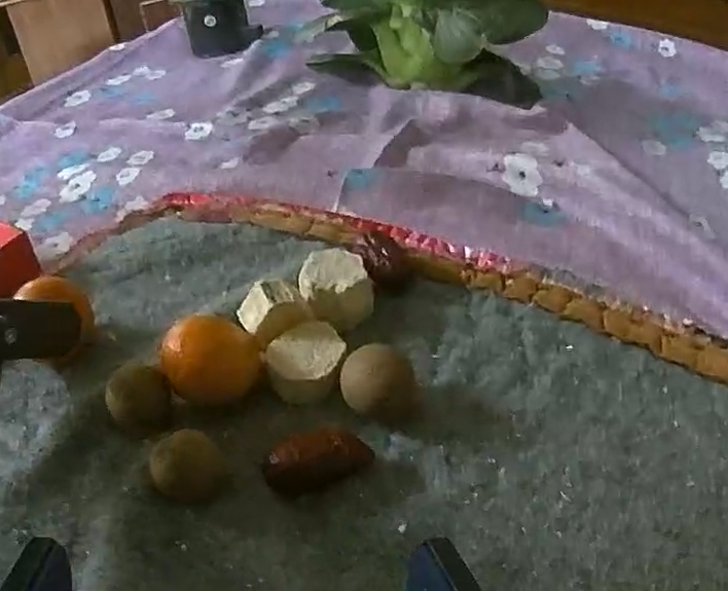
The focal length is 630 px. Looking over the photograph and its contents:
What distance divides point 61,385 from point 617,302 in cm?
21.7

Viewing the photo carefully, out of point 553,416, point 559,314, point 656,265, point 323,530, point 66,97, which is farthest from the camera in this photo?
point 66,97

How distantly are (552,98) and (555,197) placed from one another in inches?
6.05

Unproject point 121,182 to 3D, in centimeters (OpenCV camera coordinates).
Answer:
(-13.7, -6.9, 34.7)

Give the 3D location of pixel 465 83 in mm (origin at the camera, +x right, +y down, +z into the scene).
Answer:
(73, -144, 412)

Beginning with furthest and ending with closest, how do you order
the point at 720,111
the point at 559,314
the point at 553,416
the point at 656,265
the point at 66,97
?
the point at 66,97
the point at 720,111
the point at 656,265
the point at 559,314
the point at 553,416

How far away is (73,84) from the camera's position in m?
0.528

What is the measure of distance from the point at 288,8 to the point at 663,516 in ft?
2.066

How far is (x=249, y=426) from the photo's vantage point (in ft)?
0.663

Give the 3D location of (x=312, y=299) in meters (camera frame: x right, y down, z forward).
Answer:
(-0.019, 0.002, 0.228)

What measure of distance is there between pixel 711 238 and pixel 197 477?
0.806 ft

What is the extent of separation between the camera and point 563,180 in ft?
0.994

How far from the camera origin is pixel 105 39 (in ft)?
4.753

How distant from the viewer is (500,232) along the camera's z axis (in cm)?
28.0

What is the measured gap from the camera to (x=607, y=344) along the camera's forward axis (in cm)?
22.2

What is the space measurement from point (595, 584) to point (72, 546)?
15.5cm

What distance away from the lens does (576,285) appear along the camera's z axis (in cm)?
24.5

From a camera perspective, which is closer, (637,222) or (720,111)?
(637,222)

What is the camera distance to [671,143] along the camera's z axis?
371 mm

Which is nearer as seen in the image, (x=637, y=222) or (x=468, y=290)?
(x=468, y=290)

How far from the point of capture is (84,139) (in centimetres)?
42.4

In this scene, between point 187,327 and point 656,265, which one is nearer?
point 187,327

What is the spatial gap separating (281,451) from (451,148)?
22.2cm
